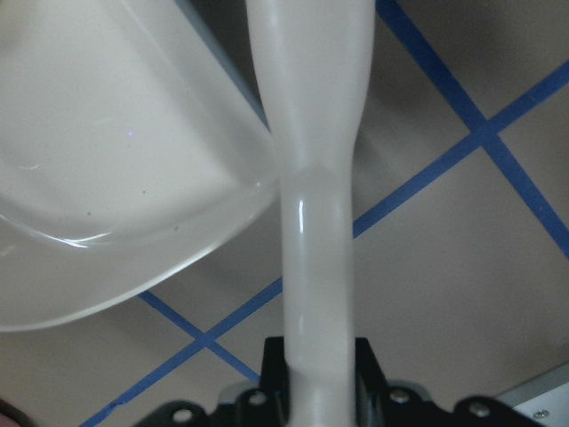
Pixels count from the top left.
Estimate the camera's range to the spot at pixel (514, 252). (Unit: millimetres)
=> 257 millimetres.
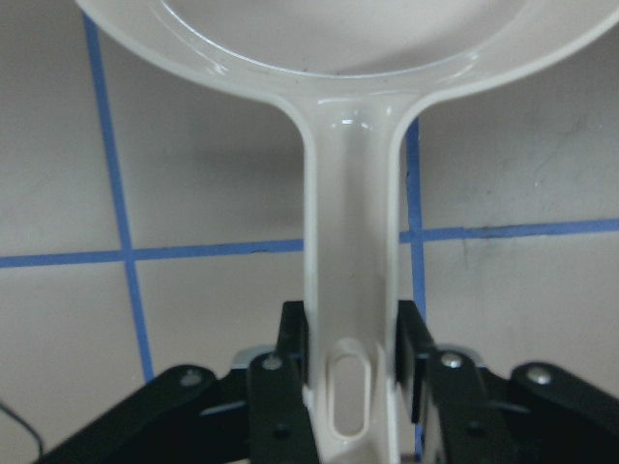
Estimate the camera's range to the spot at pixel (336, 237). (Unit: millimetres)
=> 152 millimetres.
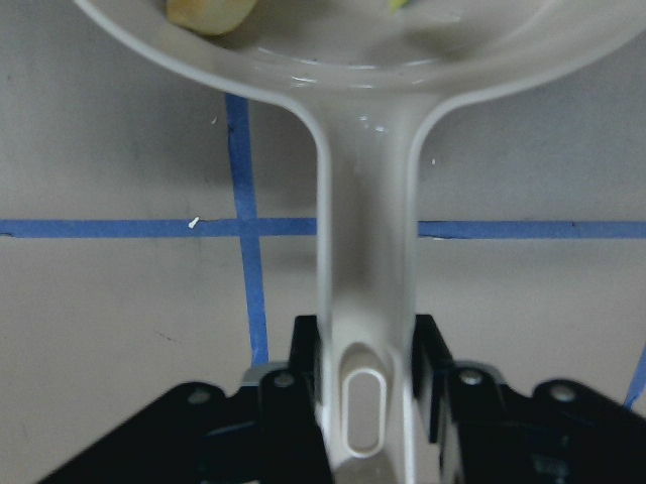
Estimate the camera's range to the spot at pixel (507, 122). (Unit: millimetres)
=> 225 millimetres.
